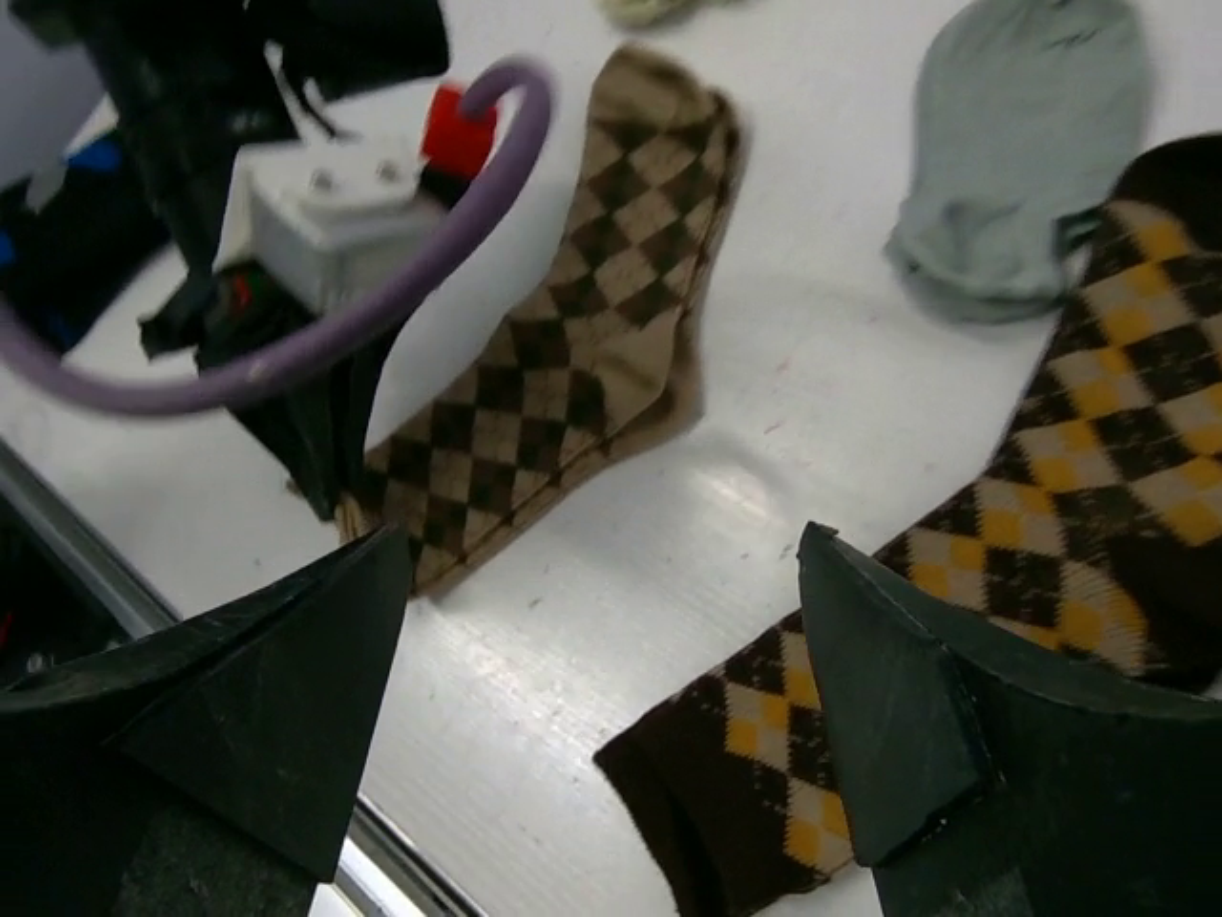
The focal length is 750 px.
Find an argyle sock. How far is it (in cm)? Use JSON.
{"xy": [583, 381], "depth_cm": 34.1}
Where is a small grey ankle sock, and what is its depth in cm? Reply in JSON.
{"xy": [1033, 90], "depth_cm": 30.9}
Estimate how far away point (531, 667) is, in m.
0.314
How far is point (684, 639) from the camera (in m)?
0.296
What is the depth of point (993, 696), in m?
0.071
